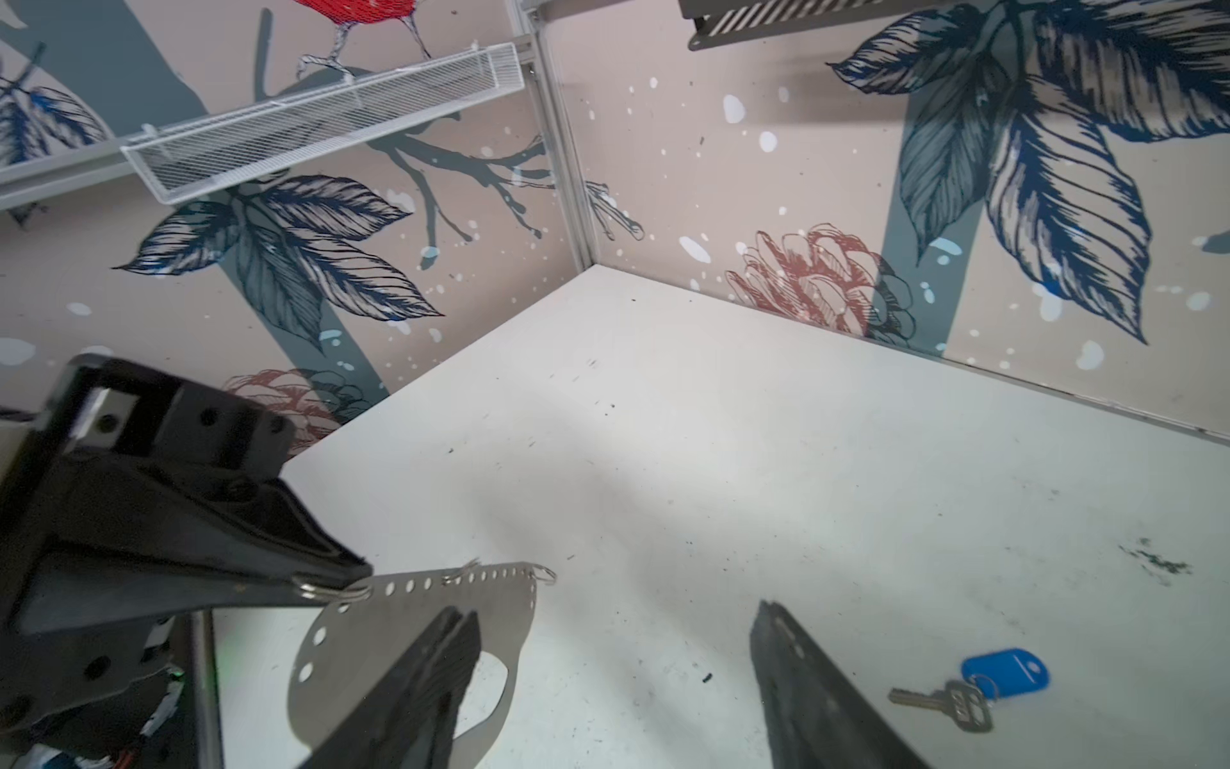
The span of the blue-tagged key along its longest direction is 4.9 cm.
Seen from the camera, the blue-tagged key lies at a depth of 27.4 cm.
